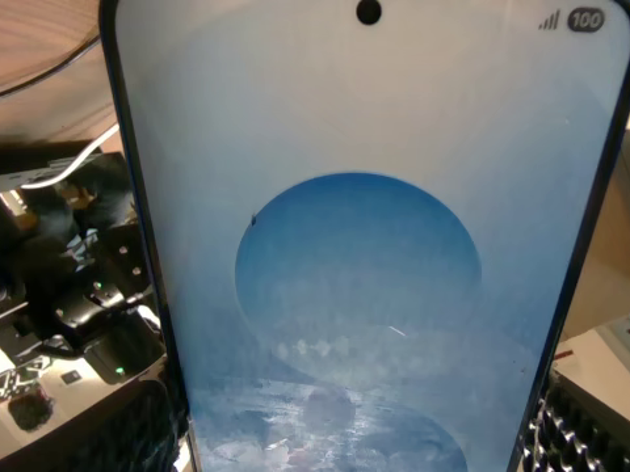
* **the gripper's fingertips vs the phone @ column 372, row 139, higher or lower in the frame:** Lower
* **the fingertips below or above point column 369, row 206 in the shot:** Below
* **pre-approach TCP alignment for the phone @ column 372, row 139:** Right 0.1 inches / up 2.2 inches
